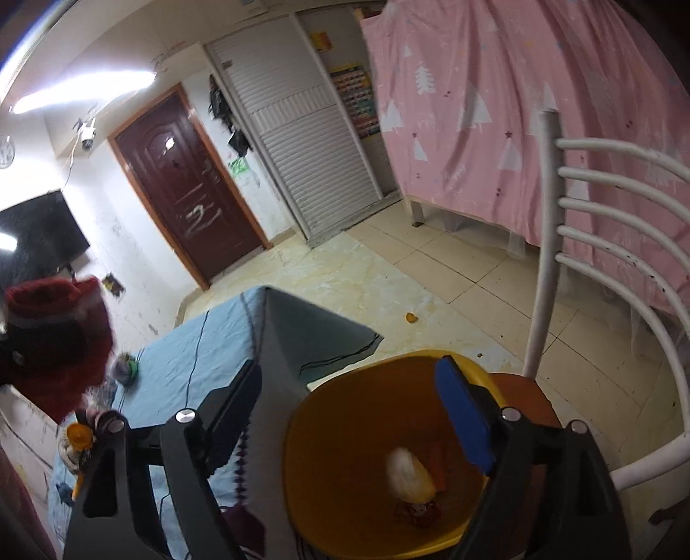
[request] How big is the depth gap between point (x=401, y=302) and the crumpled beige paper ball located at (x=407, y=474) (centimeters)?
[reply] 100.1 cm.
[request] Estimate the distance between the camera and the white chair located at (x=545, y=259). Use centimeters.
[reply] 26.8 cm.
[request] How far away does the yellow bin located at (x=328, y=430) sit from the point where this was shot (centimeters)?
[reply] 30.0 cm.
[request] How far is point (x=529, y=380) from where the picture was taken (centimeters)?
[reply] 38.7 cm.
[request] How far is the yellow bin located at (x=328, y=430) located from the crumpled beige paper ball located at (x=407, y=474) (centimeters)?
[reply] 13.2 cm.
[request] Does point (x=355, y=91) fall at a range of less than 300 cm from the camera? (yes/no)
[reply] Yes.
[request] Which of point (x=421, y=283) and point (x=515, y=430) is at the front, depth-wise?
[reply] Point (x=515, y=430).
